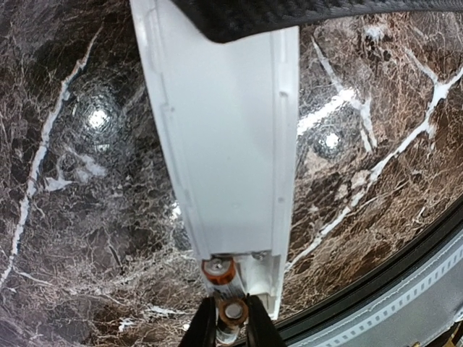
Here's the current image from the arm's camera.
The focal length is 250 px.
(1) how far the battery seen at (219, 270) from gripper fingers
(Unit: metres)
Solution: Distance is 0.032 metres.
